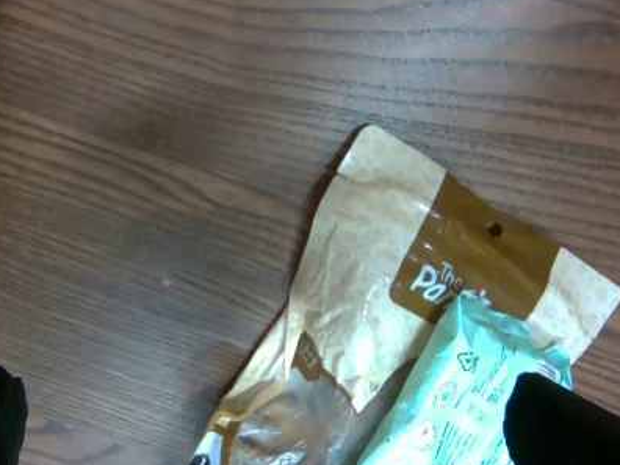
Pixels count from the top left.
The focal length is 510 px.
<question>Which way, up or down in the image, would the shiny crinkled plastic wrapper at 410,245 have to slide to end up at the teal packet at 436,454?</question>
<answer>Down.</answer>
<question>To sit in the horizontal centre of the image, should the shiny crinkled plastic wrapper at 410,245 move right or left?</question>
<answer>Left.</answer>
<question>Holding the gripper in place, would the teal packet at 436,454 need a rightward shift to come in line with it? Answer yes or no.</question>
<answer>No.</answer>
